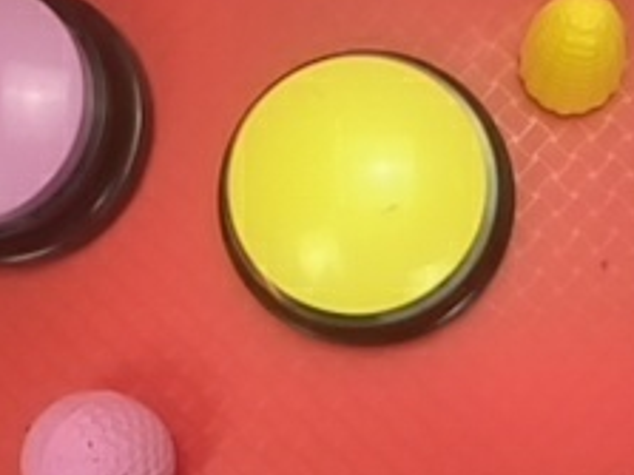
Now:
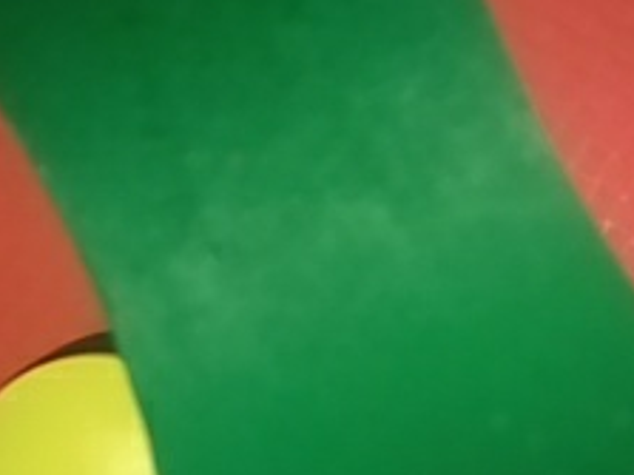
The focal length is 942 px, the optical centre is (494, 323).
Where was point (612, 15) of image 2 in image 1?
out of view
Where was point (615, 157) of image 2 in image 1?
out of view
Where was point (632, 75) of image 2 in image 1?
out of view
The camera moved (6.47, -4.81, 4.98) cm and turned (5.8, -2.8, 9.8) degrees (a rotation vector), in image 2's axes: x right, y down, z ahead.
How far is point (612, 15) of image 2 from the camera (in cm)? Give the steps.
Same point in image 1: out of view, so can't triangulate
Depth by eye ~ 25.9 cm
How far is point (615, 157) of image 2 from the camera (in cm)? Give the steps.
Same point in image 1: out of view, so can't triangulate
Depth by eye ~ 25.3 cm
